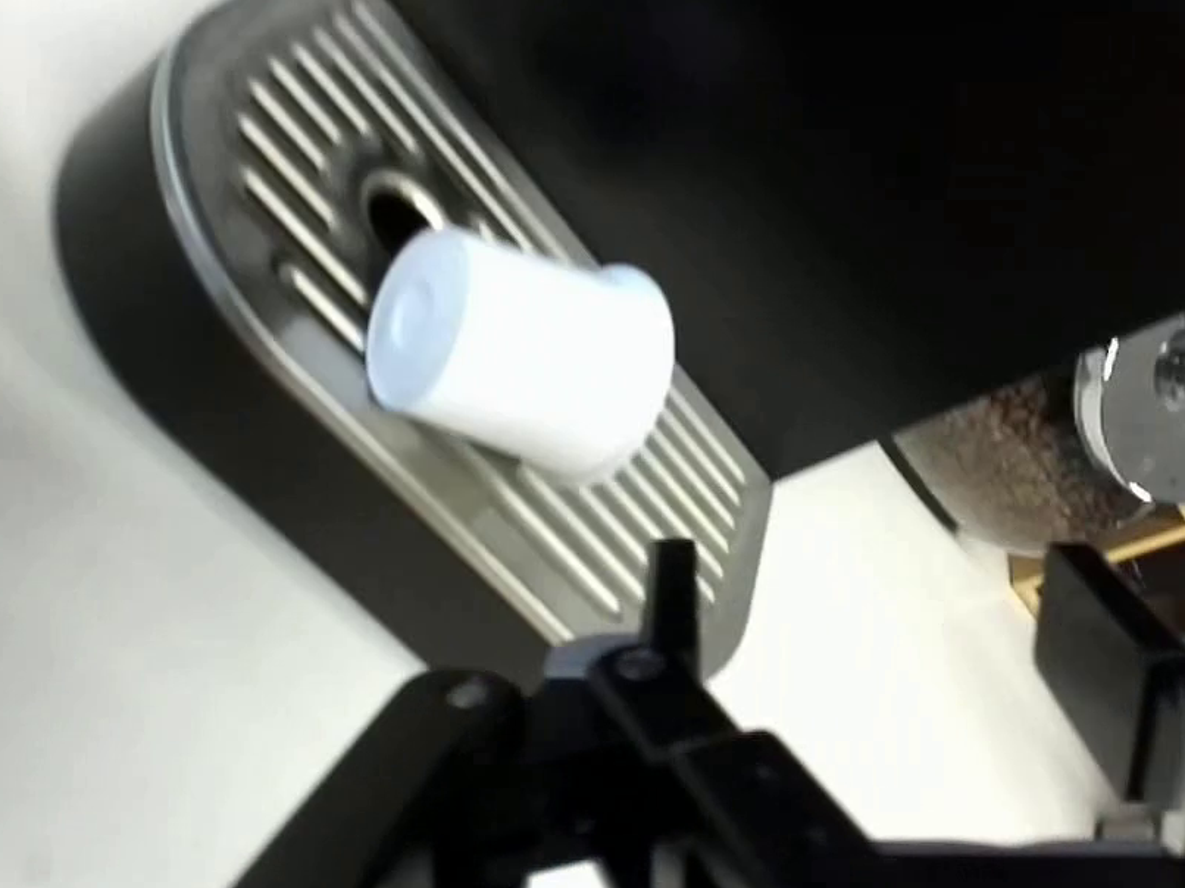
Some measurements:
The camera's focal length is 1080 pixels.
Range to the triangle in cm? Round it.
triangle not found
Is there a bean jar in view? Yes or no?
yes
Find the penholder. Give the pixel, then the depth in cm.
not in this picture
depth of the coffeemaker at (285,105)
(Unit: cm) Round it.
23
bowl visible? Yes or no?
no
